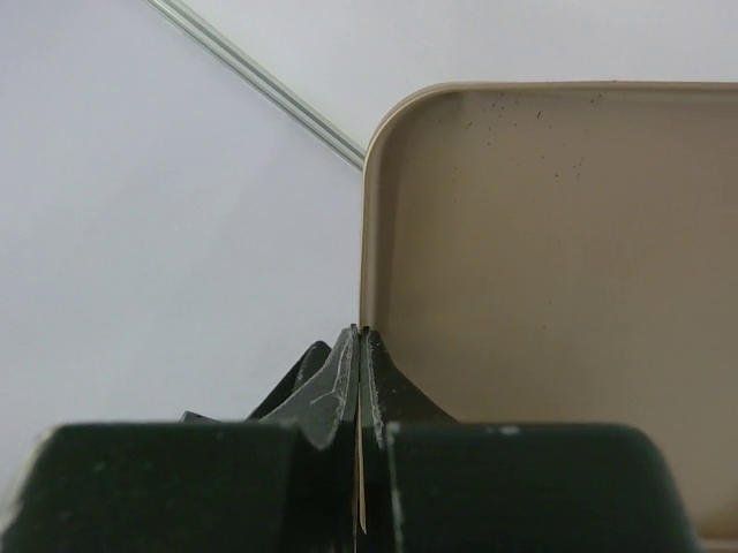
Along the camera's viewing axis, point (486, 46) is 53.0 cm out.
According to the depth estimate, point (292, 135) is 86.3 cm from the camera.
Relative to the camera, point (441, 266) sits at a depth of 15.2 cm.
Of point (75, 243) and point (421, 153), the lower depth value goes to point (421, 153).
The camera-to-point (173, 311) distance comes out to 76.8 cm.
